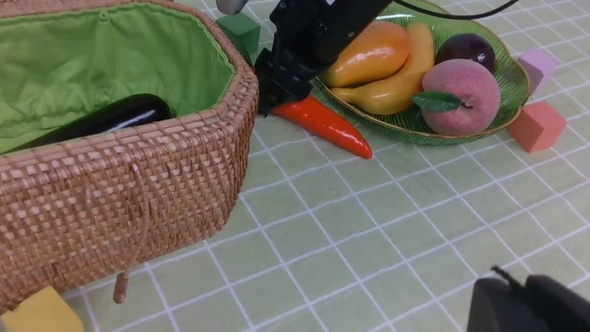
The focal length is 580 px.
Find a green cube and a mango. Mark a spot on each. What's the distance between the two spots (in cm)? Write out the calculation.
Green cube: pixel (239, 26), depth ≈ 61.5 cm
Mango: pixel (373, 57), depth ≈ 58.6 cm
Offset across the image ≈ 14.3 cm
Depth offset = 61.5 − 58.6 = 2.9 cm
Total distance = √(offset across the image² + depth offset²) = √(14.3² + 2.9²) = 14.6 cm
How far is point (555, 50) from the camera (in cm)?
77.9
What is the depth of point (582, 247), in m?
0.54
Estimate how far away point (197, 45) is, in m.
0.46
